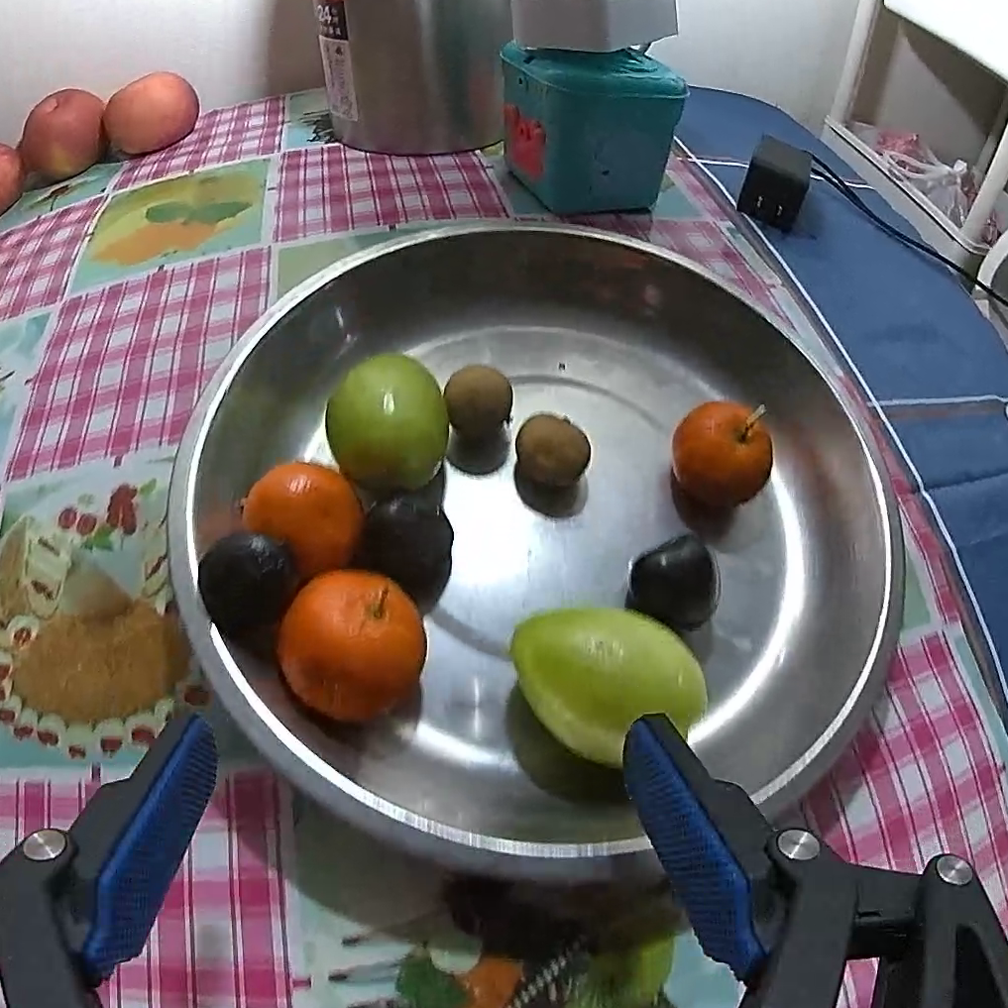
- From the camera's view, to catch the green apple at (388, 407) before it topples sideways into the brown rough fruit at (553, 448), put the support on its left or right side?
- right
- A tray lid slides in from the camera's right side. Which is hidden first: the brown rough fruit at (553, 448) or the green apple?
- the brown rough fruit
